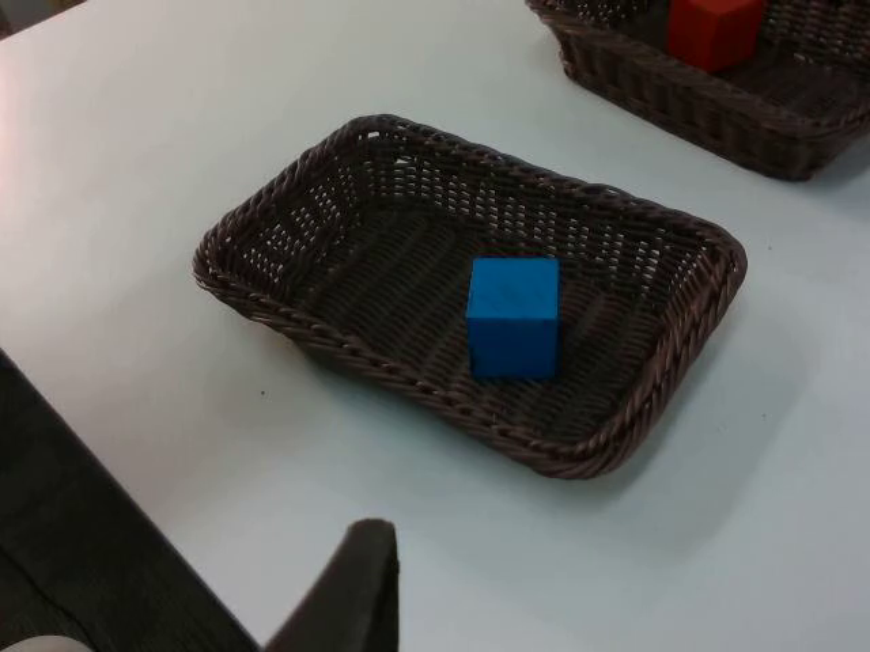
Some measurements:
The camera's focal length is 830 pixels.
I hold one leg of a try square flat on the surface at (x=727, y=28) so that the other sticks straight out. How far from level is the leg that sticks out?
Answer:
Around 0°
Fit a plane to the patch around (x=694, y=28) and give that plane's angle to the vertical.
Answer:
Around 2°
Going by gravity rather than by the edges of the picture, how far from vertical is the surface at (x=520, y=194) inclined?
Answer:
Around 18°
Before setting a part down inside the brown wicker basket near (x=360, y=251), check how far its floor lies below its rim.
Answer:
Around 54mm
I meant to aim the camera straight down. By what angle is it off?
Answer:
Around 43°
